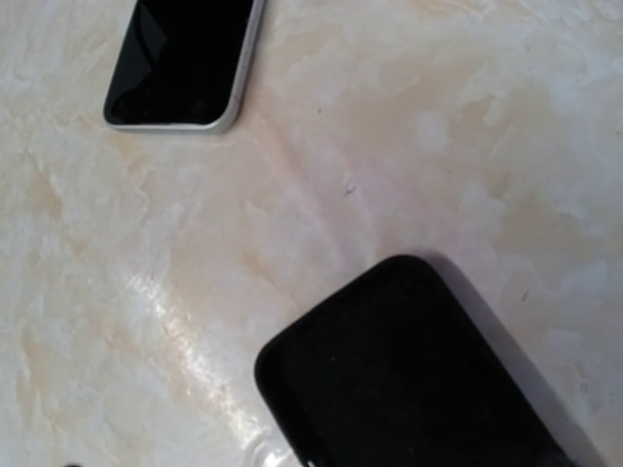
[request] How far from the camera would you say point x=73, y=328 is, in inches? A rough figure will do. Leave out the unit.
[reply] 9
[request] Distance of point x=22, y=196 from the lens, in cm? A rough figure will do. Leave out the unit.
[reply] 25
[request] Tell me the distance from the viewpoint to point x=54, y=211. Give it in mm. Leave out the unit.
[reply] 238
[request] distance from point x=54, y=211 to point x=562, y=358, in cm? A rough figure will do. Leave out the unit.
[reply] 24
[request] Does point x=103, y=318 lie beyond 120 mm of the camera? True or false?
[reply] true
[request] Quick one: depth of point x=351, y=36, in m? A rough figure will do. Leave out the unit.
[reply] 0.20
